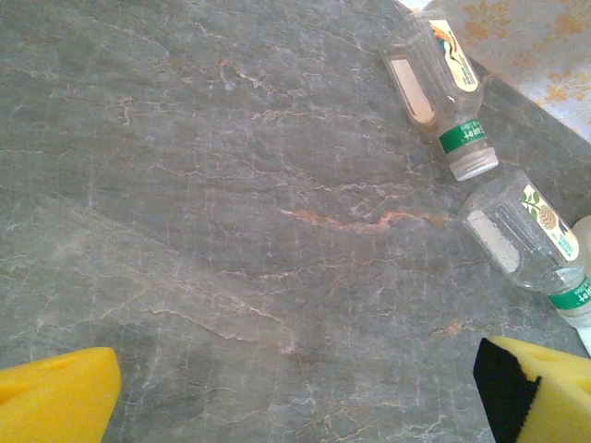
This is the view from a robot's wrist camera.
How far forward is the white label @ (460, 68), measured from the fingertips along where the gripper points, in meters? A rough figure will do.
0.30 m
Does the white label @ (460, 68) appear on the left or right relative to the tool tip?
Right
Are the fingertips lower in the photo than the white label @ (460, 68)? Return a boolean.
True
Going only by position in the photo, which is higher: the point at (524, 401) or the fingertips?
The fingertips
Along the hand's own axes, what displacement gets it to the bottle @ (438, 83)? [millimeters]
Right: 131 mm, up: 42 mm, forward: 291 mm
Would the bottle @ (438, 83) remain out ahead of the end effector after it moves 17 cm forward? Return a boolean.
True
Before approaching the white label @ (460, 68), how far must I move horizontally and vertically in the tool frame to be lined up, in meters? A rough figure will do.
Right: 0.15 m, up: 0.05 m
